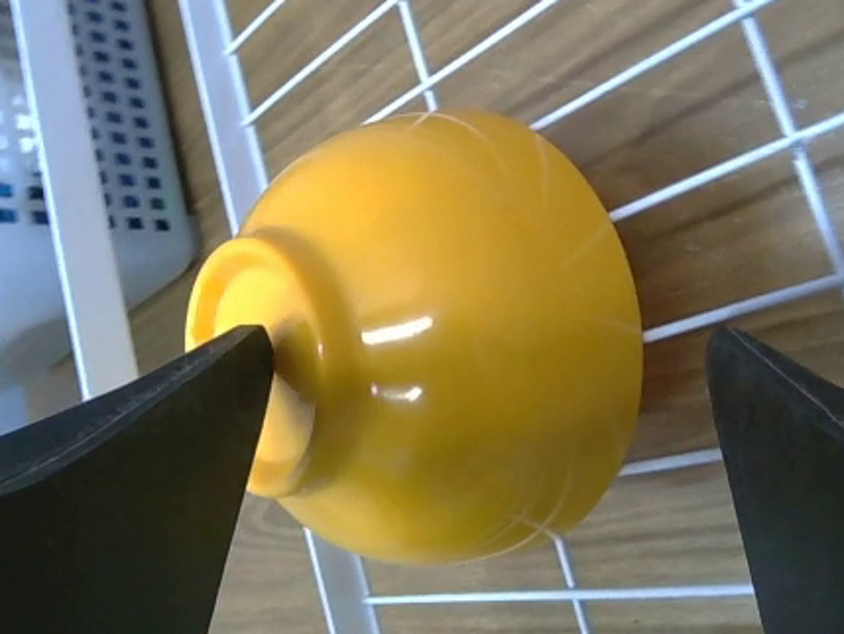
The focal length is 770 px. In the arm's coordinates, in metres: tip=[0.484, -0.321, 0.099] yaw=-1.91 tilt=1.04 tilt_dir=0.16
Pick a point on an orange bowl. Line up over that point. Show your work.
Orange bowl: pixel (429, 268)
Spot straight below the gripper: (487, 346)
Offset right in the picture ≈ 0.002 m
Offset up in the picture ≈ 0.016 m
Picture right, in the arm's axes = (cos(yaw), sin(yaw)) = (cos(-1.91), sin(-1.91)) = (-0.333, -0.943)
Picture up, in the arm's axes = (-sin(yaw), cos(yaw)) = (0.943, -0.333)
Move = offset right × picture right + offset up × picture up = 0.002 × (-0.333, -0.943) + 0.016 × (0.943, -0.333) = (0.014, -0.007) m
Target = tip + move = (0.484, -0.321) + (0.014, -0.007) = (0.498, -0.328) m
Distance to move = √(0.014² + (-0.007)²) = 0.016 m
Already lined up (within 0.02 m)? 0.016 < 0.02, so yes
